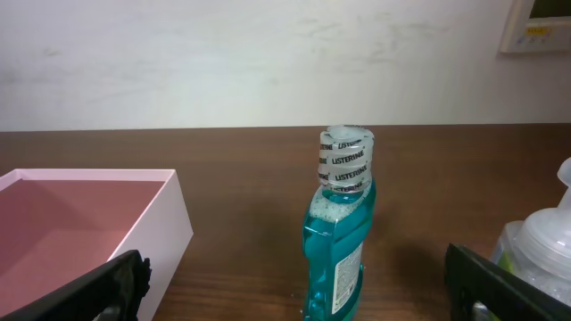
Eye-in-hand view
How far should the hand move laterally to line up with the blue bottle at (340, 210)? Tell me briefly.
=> 3.4 cm to the right, more or less.
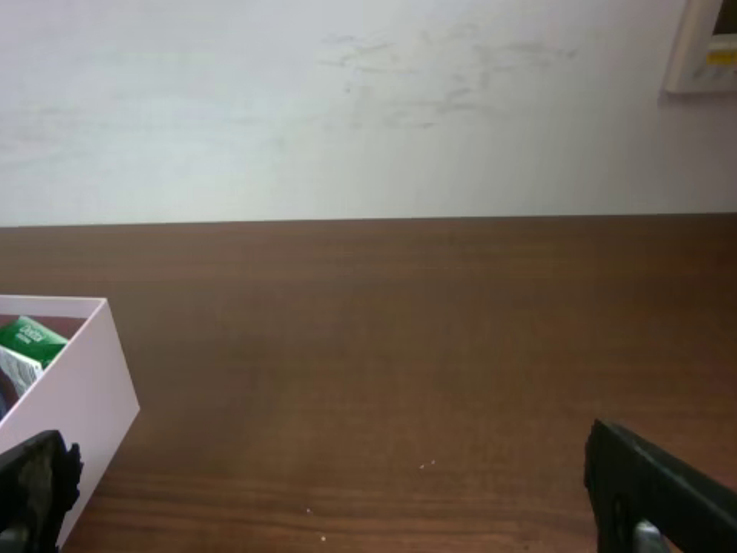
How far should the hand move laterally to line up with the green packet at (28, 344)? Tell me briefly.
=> 15.6 cm to the left, more or less.
